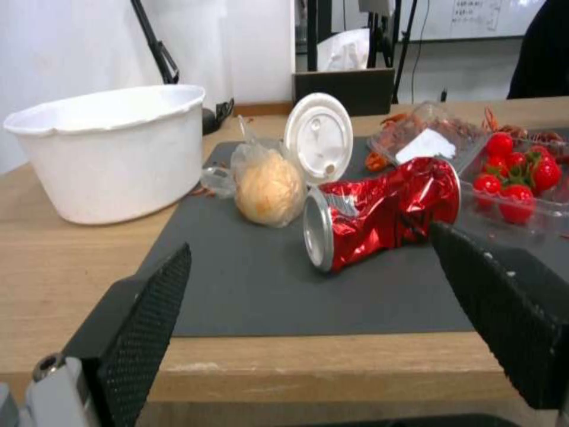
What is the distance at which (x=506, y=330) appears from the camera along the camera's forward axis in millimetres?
80

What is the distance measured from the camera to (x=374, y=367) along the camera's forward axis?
182mm

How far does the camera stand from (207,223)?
1.079 ft

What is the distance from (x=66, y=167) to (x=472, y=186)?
1.383ft

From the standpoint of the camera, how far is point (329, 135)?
1.173ft

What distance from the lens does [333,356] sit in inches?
7.47

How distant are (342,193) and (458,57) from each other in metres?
2.811

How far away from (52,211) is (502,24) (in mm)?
2911

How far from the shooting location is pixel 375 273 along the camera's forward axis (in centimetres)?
24.9

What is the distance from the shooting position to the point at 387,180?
273 mm

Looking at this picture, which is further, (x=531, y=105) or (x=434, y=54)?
(x=434, y=54)

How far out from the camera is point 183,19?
2.297 ft

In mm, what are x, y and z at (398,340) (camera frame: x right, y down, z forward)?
(78, 62, 196)

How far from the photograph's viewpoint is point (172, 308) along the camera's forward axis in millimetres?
103

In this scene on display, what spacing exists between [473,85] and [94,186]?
119.65 inches

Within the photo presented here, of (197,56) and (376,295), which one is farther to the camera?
(197,56)

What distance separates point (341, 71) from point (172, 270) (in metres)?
0.616

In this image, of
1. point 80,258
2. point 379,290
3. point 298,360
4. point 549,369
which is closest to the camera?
point 549,369

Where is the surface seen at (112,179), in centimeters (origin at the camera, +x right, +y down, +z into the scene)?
(-18.4, -3.2, 31.1)

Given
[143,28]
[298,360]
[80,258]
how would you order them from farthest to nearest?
[143,28], [80,258], [298,360]

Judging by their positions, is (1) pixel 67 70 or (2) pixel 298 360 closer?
(2) pixel 298 360

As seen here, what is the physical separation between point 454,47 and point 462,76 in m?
0.219

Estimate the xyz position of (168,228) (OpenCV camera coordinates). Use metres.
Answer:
(-0.129, 0.008, 0.326)
